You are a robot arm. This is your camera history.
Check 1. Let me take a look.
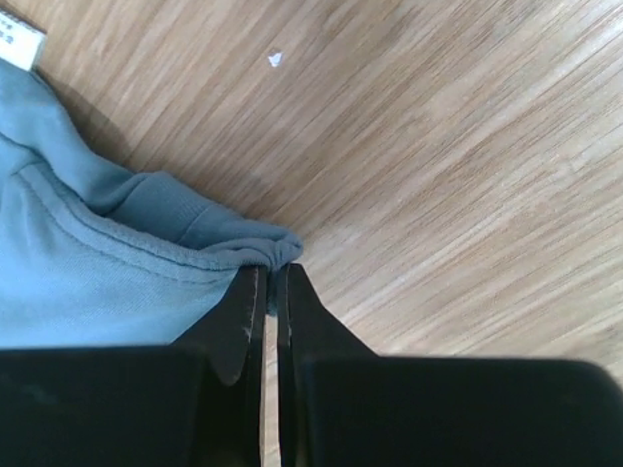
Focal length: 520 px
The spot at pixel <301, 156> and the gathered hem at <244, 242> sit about 31 millimeters from each other.
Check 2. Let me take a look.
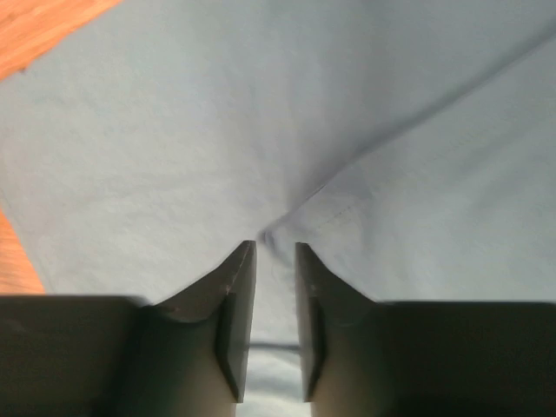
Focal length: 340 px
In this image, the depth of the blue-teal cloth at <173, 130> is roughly 234 millimeters.
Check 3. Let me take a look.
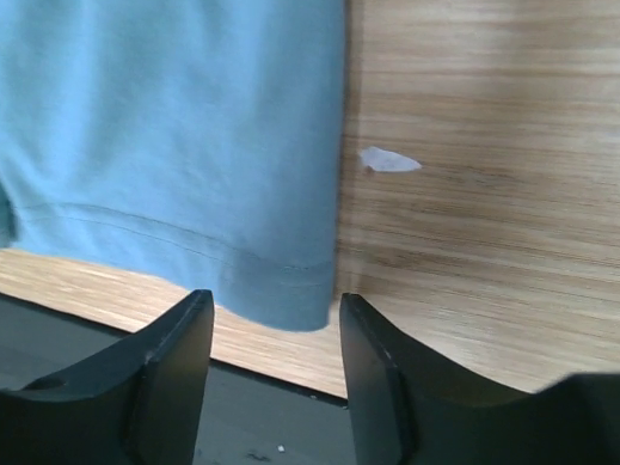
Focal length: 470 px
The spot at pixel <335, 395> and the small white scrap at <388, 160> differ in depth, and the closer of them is the small white scrap at <388, 160>.
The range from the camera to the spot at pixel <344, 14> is 119 millimeters.
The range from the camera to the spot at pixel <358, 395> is 113 millimeters.
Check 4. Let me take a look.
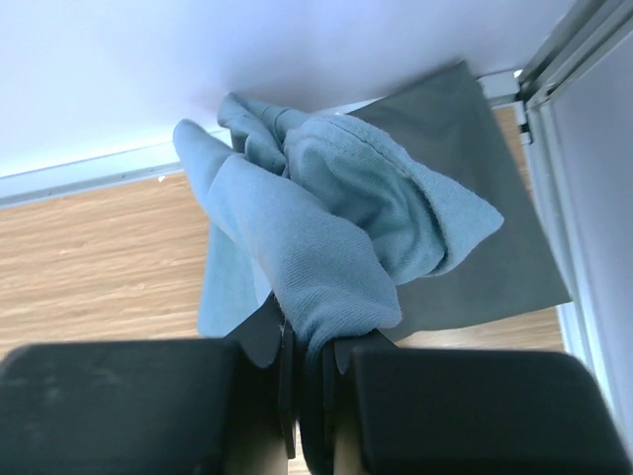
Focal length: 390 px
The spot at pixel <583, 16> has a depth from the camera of 264 millimeters.
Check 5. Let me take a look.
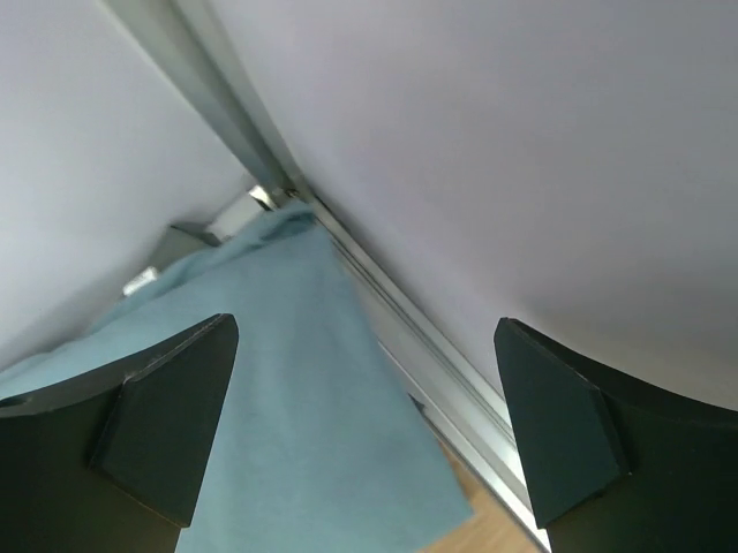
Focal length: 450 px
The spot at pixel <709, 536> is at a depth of 61 millimeters.
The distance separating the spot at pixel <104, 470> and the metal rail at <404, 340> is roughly 232 millimeters.
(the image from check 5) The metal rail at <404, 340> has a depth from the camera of 300 millimeters.
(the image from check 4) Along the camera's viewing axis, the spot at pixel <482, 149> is 315 millimeters out.
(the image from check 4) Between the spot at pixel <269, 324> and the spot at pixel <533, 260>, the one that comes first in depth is the spot at pixel <269, 324>.
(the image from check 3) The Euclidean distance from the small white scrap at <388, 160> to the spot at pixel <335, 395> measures 97 millimeters.
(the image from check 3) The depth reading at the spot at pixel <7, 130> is 160 millimeters.
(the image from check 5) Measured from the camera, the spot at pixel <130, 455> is 87 millimeters away.
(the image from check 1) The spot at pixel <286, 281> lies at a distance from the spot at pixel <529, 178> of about 69 millimeters.
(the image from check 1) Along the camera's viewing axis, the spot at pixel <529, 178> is 139 millimeters out.
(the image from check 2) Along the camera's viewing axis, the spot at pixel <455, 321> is 34 millimeters out.
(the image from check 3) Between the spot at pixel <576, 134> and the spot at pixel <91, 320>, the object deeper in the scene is the spot at pixel <91, 320>.
